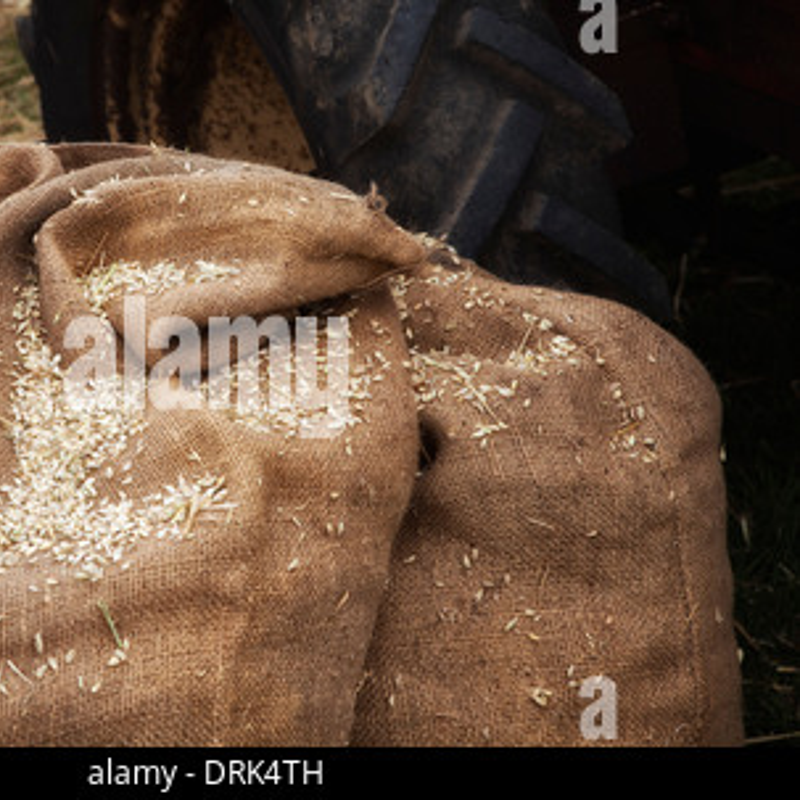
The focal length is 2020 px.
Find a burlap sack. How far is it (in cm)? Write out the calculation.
Location: (553, 532)
Endpoints: (537, 289), (568, 743)
Span in pixels = √((568 - 537)² + (743 - 289)²) = 455 px
Actual span ≈ 45.0 cm
Depth = focal length · actual span / span in pixels = 2020 · 45.0 / 455 = 199.8 cm
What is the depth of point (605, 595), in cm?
198.7
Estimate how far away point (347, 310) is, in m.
2.117
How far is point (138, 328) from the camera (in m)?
2.033
